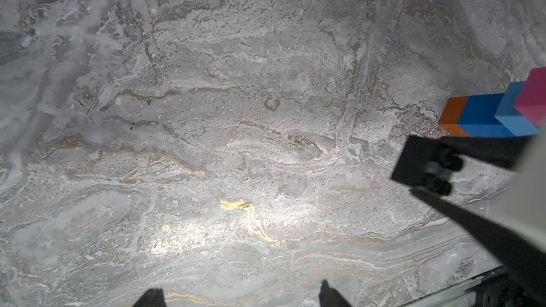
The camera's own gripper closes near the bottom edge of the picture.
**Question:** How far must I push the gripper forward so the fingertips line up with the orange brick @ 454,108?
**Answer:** 0.20 meters

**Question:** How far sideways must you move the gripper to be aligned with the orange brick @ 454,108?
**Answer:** 0.23 meters to the right

